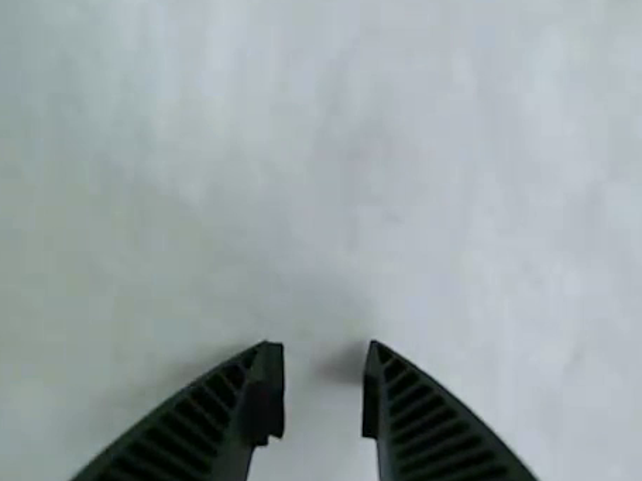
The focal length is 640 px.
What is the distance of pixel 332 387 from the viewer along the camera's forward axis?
12.7cm

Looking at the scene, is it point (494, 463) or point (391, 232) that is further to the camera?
point (391, 232)

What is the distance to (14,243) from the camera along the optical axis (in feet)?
0.411

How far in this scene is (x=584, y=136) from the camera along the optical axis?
0.120m

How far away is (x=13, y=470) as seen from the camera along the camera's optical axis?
0.131m

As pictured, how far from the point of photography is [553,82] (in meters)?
0.119

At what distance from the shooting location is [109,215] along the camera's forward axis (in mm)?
124

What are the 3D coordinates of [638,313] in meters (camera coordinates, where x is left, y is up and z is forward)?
(-0.061, -0.014, 0.123)

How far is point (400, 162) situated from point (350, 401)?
4.8 cm

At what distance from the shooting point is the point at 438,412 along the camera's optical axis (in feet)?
0.332

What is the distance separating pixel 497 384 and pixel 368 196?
4.5 centimetres

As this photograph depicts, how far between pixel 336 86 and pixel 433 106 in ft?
0.060

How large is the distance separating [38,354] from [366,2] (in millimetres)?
93

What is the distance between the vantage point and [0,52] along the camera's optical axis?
0.396 ft

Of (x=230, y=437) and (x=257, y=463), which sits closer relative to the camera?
(x=230, y=437)

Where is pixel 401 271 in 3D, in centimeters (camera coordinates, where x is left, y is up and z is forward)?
(-1.6, -0.6, 12.4)

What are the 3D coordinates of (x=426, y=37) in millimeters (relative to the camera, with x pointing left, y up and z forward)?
(-19, 37, 118)

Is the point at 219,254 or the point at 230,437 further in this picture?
the point at 219,254

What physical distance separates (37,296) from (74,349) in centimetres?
1.3

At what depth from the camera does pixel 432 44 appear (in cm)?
11.8

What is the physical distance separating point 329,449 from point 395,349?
2.5cm
